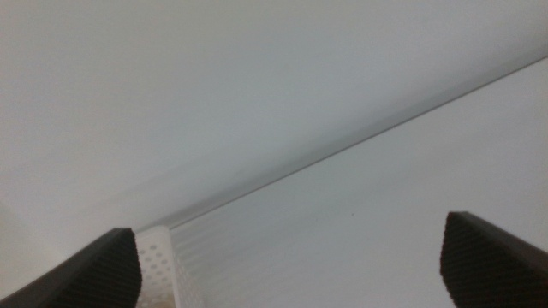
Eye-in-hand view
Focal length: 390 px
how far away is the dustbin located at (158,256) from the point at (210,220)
Approx. 15.8 centimetres.

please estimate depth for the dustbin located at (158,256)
Approx. 54.0 centimetres.

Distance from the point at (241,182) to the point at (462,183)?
Approx. 37.9 centimetres.

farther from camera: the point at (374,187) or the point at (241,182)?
The point at (241,182).

